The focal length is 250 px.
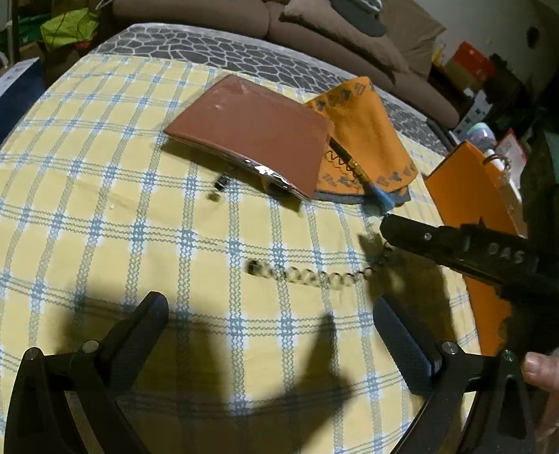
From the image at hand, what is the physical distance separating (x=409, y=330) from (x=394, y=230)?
103 mm

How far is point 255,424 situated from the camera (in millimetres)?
96

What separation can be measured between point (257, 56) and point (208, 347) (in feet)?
1.280

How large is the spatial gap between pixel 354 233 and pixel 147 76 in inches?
10.22

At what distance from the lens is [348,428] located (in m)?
0.109

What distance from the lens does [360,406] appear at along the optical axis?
0.119 m

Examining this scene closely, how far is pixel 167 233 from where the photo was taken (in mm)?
131

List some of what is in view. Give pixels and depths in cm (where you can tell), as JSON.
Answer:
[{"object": "brown sofa", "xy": [272, 10]}, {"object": "brown notebook", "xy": [250, 130], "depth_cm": 16.7}, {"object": "cloth", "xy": [368, 134], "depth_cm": 22.6}, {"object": "cord", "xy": [312, 278]}, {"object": "small dark clip", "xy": [219, 186], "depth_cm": 15.9}]

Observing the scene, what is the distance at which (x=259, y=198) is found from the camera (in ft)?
0.558

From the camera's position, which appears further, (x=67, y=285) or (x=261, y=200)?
(x=261, y=200)

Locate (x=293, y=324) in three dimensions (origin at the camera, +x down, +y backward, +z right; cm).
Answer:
(5.6, -13.4, 0.8)

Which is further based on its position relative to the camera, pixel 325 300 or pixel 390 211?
pixel 390 211

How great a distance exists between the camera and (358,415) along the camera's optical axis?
0.115 metres

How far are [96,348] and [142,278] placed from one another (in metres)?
0.058

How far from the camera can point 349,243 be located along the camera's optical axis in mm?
182

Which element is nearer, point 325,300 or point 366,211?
point 325,300

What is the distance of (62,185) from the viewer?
112mm

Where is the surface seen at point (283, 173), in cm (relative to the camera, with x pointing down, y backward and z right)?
(-3.5, -15.7, 0.2)
